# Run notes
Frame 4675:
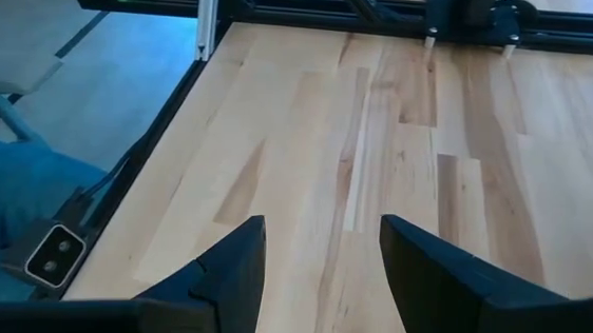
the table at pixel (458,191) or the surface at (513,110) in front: the table at pixel (458,191)
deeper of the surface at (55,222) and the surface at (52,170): the surface at (52,170)
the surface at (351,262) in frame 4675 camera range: 30.3 centimetres
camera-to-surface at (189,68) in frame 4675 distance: 48.0 centimetres
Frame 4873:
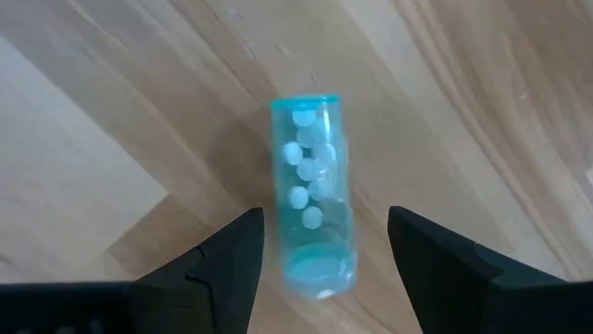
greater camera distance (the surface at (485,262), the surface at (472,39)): the surface at (472,39)
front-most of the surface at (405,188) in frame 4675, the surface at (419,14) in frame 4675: the surface at (405,188) in frame 4675
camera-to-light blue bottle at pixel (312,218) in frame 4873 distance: 10.0 centimetres
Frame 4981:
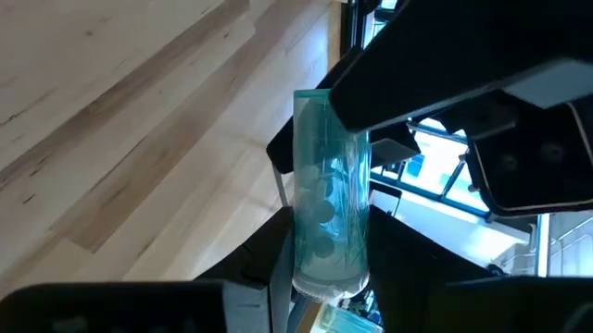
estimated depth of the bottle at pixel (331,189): 9.6 centimetres
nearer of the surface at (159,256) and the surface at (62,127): the surface at (62,127)
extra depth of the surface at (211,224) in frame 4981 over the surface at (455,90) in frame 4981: 27.3 centimetres
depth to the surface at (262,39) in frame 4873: 10.4 centimetres
